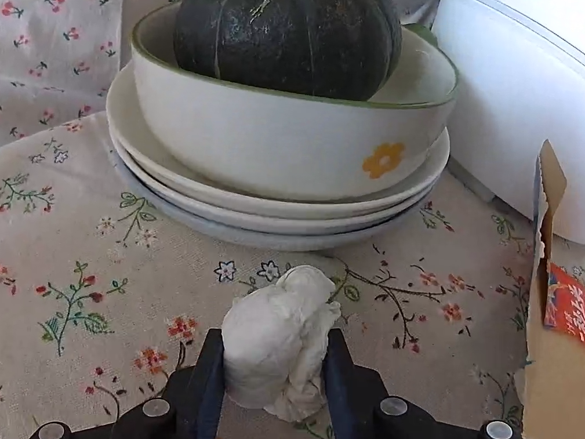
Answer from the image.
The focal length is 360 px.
1. If the picture were flipped upside down, would the crumpled tissue be below the dark pumpkin?
no
2. When a scanner sweeps this picture from top to bottom, does it reach the dark pumpkin earlier than the crumpled tissue?
yes
